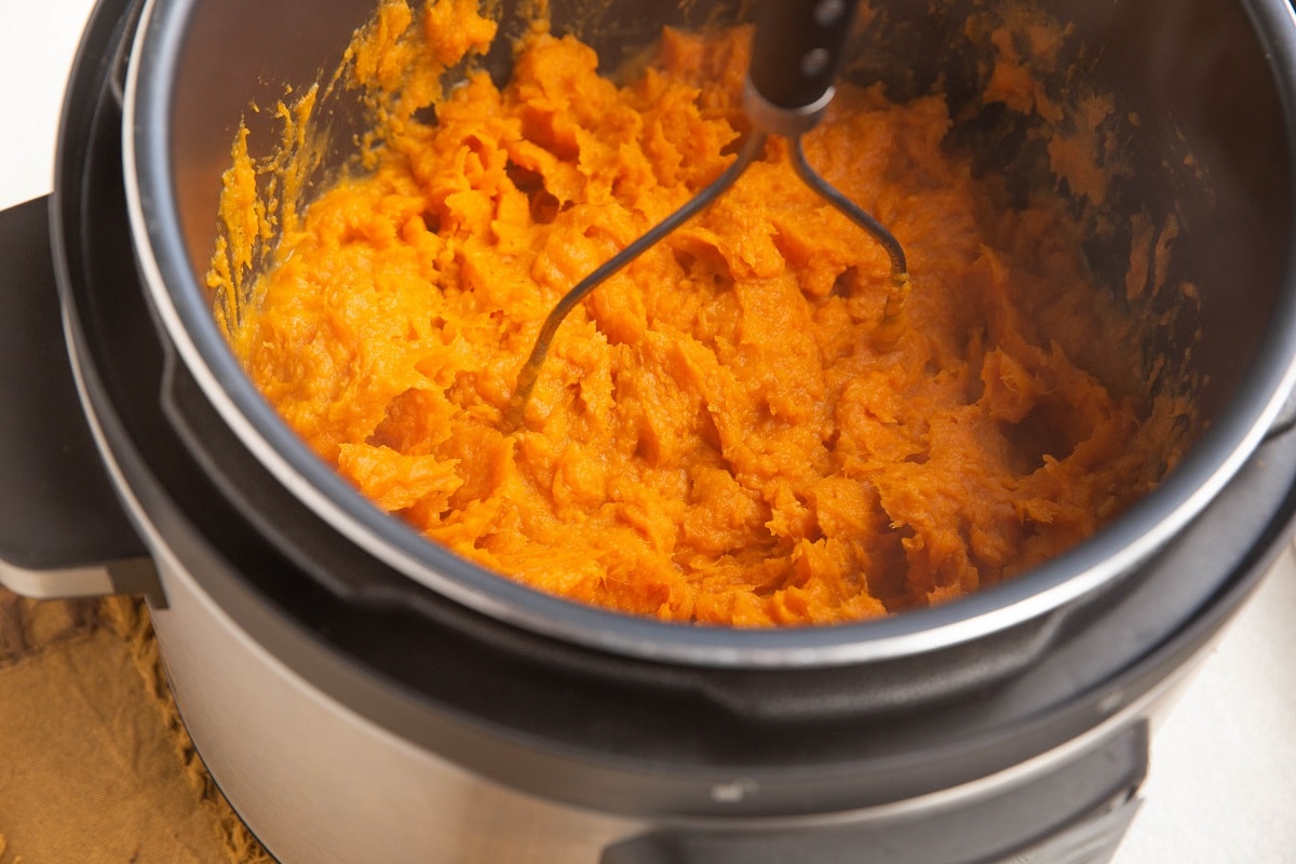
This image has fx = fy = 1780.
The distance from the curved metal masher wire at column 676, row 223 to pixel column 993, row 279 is 9.6 cm.
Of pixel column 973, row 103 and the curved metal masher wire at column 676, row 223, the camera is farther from pixel column 973, row 103.
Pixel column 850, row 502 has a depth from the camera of 37.6 cm.
